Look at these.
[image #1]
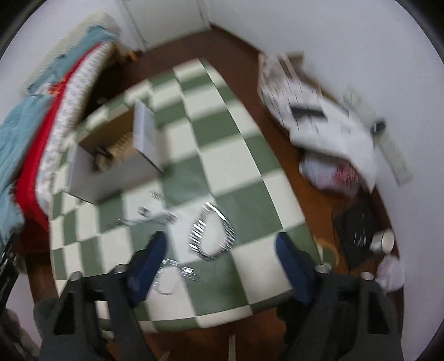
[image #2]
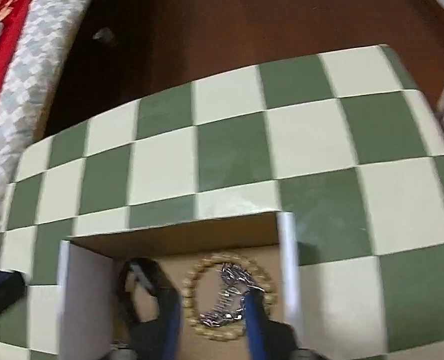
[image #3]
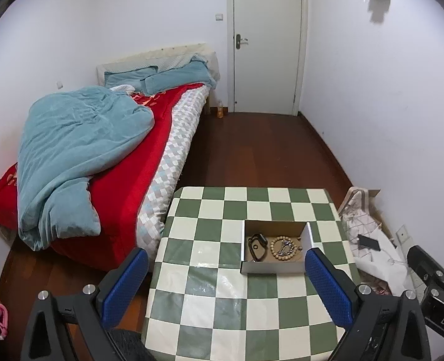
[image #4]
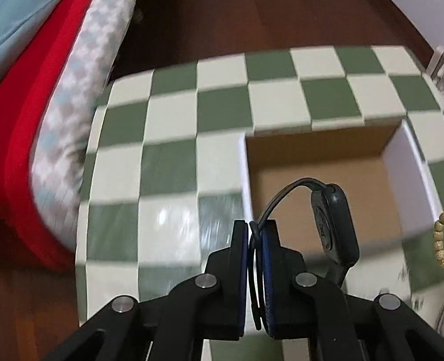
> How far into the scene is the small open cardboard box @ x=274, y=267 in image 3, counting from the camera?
Close to 407 mm.
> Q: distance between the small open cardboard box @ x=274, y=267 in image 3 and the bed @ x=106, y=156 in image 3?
I get 710 mm.
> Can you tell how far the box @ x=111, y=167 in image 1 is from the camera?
The camera is 198 mm from the box @ x=111, y=167 in image 1.
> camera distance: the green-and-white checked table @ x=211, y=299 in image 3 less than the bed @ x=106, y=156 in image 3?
yes
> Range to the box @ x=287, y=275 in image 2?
Depth: 171 mm.
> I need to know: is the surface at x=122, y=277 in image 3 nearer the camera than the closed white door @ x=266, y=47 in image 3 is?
yes
